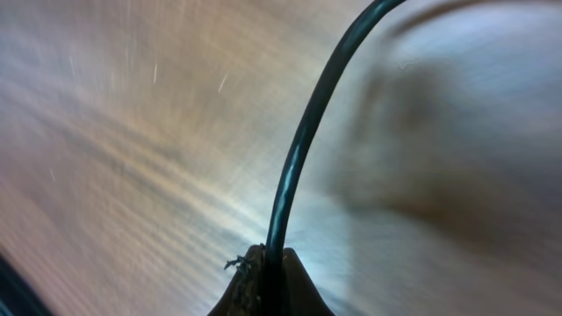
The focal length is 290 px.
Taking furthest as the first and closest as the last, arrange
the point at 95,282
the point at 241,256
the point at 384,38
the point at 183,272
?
the point at 95,282
the point at 183,272
the point at 241,256
the point at 384,38

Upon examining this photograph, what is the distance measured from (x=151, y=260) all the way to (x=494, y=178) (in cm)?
18.6

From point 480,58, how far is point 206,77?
0.113 m

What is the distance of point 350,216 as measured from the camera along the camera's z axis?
4.86 inches

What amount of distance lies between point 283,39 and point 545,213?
0.116 metres

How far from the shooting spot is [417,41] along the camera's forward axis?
10.2 cm

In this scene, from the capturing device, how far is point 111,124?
0.173m

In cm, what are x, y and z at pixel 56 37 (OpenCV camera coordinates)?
(-14.1, -7.6, 18.0)

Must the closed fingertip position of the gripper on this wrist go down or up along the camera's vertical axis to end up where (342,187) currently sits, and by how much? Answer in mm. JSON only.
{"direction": "up", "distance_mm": 22}

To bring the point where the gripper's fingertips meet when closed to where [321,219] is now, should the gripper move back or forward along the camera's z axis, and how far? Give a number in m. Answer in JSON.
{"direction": "forward", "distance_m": 0.034}

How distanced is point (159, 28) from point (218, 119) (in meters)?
0.058

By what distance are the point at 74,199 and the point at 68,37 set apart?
11.0 centimetres

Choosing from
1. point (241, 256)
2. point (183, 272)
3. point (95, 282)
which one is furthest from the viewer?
point (95, 282)

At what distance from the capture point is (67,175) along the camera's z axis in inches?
7.89

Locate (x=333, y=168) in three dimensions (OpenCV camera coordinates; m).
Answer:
(0.023, 0.005, 0.123)

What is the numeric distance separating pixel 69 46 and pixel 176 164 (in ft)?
0.346

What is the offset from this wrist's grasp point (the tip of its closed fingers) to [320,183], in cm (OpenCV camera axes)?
(1.9, -2.3, 3.1)

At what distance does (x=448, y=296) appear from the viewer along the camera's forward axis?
113mm

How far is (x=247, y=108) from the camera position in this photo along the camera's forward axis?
134 mm

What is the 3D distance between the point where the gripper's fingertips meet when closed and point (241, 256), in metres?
0.062

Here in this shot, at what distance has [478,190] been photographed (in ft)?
0.337

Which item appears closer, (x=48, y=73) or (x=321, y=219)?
(x=321, y=219)

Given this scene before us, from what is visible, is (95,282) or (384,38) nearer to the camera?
(384,38)

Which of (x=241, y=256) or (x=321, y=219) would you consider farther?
(x=241, y=256)

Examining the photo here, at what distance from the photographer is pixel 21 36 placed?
7.63 inches

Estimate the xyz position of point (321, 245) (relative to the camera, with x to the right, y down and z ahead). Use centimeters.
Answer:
(2.0, 4.1, 13.1)

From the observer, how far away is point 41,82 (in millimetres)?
194
